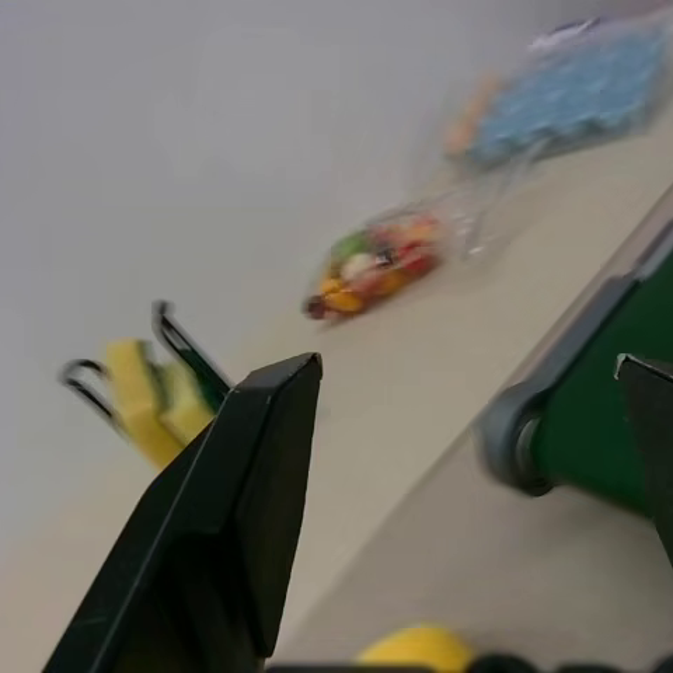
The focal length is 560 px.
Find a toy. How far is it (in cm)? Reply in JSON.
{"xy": [382, 258], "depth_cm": 49.6}
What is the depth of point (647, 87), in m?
0.486
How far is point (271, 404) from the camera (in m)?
0.075
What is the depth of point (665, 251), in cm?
21.1
